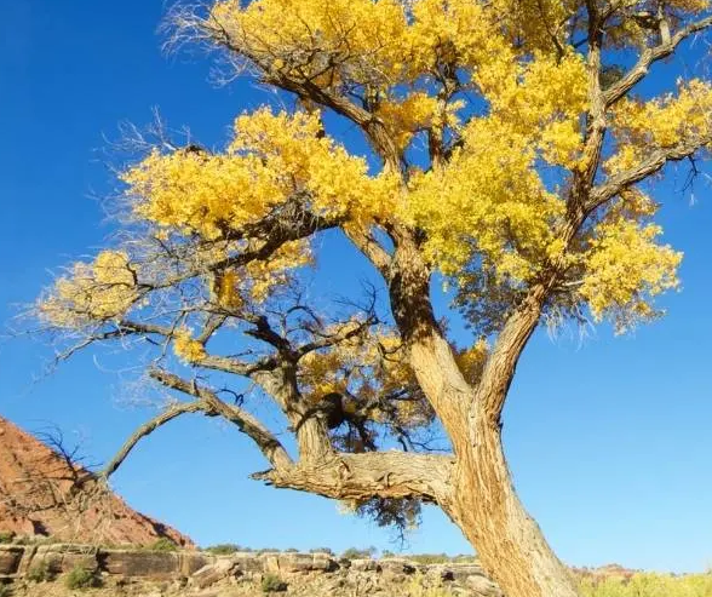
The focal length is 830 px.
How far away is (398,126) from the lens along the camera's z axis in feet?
42.4

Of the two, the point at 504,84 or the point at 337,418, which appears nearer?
the point at 504,84

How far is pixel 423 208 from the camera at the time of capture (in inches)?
407

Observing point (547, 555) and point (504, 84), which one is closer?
point (547, 555)

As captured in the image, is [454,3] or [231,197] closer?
[231,197]

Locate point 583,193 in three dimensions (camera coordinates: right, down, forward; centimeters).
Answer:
(303, -141, 1083)

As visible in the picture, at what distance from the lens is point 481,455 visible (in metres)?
10.1

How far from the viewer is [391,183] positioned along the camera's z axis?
11.1 metres

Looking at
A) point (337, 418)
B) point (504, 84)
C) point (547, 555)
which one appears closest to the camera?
point (547, 555)

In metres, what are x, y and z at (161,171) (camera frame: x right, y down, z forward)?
(-2.47, -1.63, 10.70)

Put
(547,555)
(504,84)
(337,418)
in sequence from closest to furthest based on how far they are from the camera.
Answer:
(547,555)
(504,84)
(337,418)

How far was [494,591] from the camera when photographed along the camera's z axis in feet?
103

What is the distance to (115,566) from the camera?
3872cm

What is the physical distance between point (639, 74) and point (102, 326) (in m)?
8.54

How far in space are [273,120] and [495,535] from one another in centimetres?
589

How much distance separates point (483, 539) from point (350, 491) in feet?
6.66

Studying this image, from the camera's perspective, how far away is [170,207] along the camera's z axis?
10.7 meters

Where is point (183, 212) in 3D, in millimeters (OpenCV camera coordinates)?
(-2175, -1096, 10605)

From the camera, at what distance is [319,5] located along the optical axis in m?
11.6

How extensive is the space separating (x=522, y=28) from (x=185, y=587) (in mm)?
30773

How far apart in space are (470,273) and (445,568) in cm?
3367

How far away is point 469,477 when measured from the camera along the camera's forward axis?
1012 cm

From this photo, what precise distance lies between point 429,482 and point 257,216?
4153 mm
